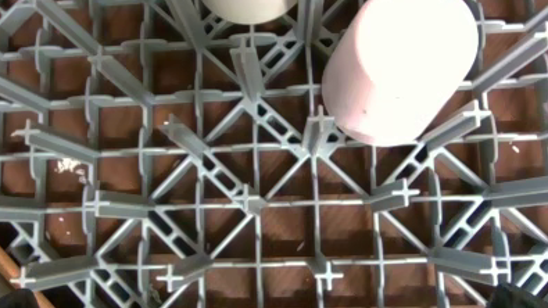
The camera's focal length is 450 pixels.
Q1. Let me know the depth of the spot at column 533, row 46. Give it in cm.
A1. approx. 23.5 centimeters

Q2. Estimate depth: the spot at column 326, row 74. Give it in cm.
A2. approx. 27.4 centimeters

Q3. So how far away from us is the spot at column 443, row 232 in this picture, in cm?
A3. approx. 28.8 centimeters

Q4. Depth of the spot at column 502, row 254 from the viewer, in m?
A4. approx. 0.283 meters

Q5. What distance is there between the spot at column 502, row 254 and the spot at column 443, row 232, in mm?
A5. approx. 37 millimeters

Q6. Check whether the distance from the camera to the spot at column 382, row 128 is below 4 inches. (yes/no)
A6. no

